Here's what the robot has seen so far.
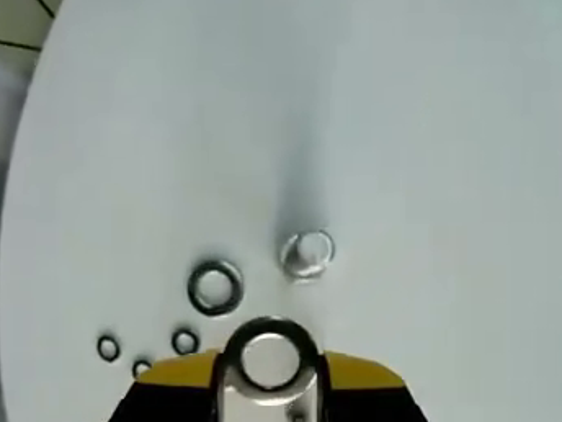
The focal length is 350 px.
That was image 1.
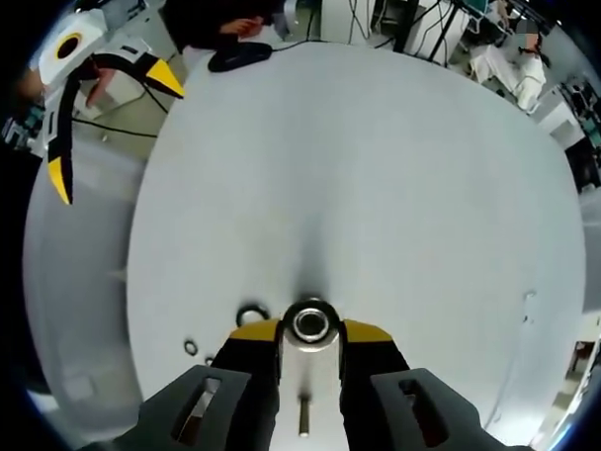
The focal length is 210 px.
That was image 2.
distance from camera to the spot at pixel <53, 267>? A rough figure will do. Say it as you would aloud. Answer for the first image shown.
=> twenty-one centimetres
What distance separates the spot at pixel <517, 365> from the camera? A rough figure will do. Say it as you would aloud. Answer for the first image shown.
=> twenty-one centimetres
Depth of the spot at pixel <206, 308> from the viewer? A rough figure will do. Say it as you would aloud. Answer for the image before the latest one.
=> twenty-one centimetres
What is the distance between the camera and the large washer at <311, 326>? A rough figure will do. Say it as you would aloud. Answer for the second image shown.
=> twelve centimetres
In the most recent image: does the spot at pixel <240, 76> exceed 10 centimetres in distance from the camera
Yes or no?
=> yes
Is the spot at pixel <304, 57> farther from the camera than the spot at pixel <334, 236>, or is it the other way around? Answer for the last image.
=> the spot at pixel <304, 57>
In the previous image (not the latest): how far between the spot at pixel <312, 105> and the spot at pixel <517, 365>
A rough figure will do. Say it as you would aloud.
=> twenty-six centimetres
